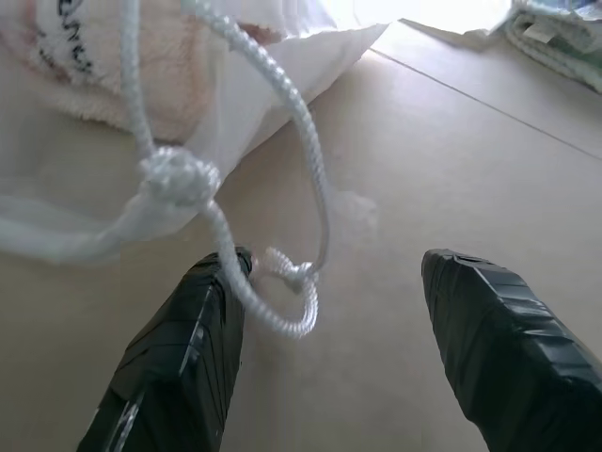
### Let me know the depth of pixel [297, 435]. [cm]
8.5 centimeters

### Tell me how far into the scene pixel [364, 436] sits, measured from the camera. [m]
0.086 meters

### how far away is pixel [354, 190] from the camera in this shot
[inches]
5.8 inches

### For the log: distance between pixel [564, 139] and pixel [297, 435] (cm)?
22.3 centimeters

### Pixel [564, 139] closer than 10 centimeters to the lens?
No

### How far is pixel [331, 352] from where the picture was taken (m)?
0.100 meters

